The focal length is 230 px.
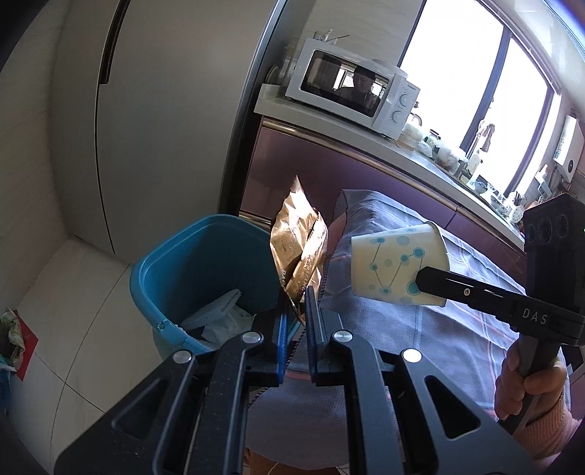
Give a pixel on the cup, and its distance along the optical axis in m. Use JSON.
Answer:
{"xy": [395, 270], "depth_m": 0.157}

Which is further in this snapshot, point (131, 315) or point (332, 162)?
point (131, 315)

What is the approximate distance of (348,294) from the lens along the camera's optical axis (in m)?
0.23

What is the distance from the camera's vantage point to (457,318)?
23.3 centimetres

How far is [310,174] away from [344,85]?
1.201ft

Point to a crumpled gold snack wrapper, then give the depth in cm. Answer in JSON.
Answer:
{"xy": [300, 249], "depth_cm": 12.9}

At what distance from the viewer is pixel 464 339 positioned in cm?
20.9

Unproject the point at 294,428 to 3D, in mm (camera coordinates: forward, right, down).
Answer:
(114, -1, 133)

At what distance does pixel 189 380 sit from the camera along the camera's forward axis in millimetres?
56

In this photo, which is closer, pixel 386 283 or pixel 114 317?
pixel 386 283

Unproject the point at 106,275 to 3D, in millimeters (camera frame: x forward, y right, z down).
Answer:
(775, -892, 184)

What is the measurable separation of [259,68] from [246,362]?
0.62 meters

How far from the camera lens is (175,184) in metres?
0.58

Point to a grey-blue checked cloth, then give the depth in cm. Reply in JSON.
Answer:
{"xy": [439, 329], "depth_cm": 20.9}

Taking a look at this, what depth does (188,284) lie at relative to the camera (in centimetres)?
32.1

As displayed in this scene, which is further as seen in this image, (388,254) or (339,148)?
(339,148)

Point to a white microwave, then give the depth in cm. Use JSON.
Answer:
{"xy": [351, 88], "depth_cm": 64.4}

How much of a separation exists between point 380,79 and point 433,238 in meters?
0.73

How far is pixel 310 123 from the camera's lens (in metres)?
0.56

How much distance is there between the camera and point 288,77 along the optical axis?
0.68 m

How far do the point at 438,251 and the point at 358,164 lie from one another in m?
0.52

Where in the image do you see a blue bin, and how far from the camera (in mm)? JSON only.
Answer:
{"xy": [205, 270], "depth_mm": 341}
